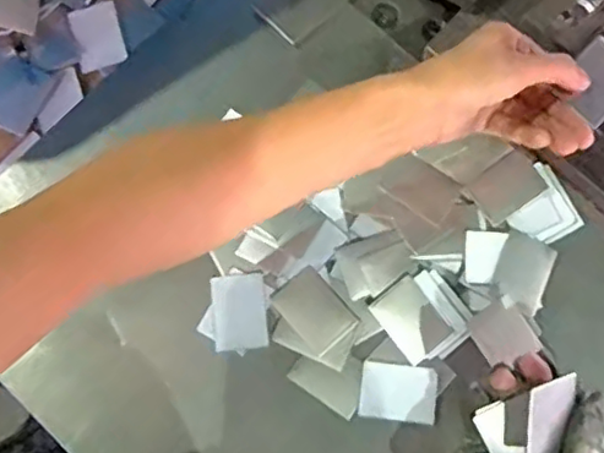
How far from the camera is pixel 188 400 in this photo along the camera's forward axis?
0.457 meters

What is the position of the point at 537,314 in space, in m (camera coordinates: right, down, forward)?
(0.153, 0.057, 0.458)

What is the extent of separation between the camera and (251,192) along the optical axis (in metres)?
0.360

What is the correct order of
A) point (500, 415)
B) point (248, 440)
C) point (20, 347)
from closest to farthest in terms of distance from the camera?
1. point (20, 347)
2. point (500, 415)
3. point (248, 440)

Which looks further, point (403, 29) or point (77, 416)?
point (403, 29)

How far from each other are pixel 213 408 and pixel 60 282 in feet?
0.555

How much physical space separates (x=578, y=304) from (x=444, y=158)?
0.133 meters

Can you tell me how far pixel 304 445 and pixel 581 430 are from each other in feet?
0.577

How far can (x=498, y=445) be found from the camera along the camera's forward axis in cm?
36.9

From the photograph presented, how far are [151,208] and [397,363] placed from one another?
0.654ft

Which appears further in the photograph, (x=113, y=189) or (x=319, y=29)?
(x=319, y=29)

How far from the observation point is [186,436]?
0.452 m

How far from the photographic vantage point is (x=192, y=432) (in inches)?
17.81

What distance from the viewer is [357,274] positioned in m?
0.463

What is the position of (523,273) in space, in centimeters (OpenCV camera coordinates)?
(14.5, 3.1, 46.1)

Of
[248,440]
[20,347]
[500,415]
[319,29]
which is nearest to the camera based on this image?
[20,347]

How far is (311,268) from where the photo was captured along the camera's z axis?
465 mm

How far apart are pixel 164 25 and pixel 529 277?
31.5 centimetres

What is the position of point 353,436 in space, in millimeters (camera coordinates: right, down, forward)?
(32, 132, 448)

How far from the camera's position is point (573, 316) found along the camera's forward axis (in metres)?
0.468

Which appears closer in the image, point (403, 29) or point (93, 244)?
point (93, 244)

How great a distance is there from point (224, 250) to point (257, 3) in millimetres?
186

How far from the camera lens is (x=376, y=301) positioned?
460mm
